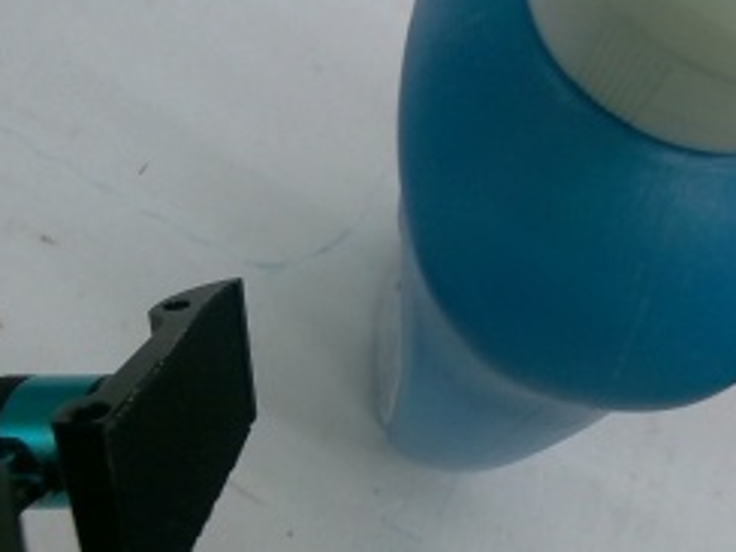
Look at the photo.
The camera depth at the bottle at (x=610, y=215) is 59mm.
distance from the bottle at (x=610, y=215) to the spot at pixel (x=354, y=88) is roughly 208mm
A string stretched from the spot at pixel (x=345, y=429) to the spot at pixel (x=411, y=143) would measure 161mm.
Of the spot at pixel (x=300, y=143) and the spot at pixel (x=411, y=143), the one farther from the camera is the spot at pixel (x=300, y=143).
Looking at the spot at pixel (x=294, y=58) and the spot at pixel (x=297, y=351), what sits nearer the lens is the spot at pixel (x=297, y=351).
